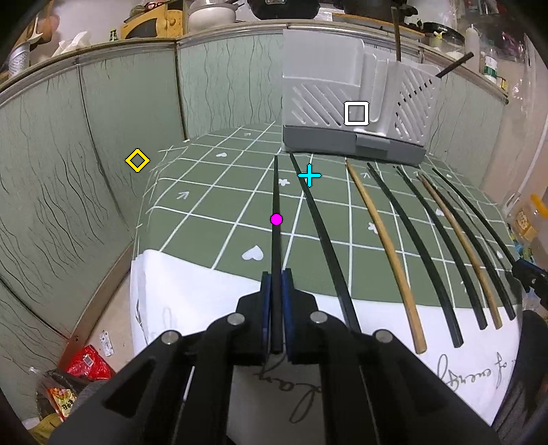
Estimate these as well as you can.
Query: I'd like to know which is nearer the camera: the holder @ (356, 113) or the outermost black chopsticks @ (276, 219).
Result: the outermost black chopsticks
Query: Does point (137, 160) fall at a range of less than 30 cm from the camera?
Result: no
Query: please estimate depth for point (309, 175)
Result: 24.0 cm
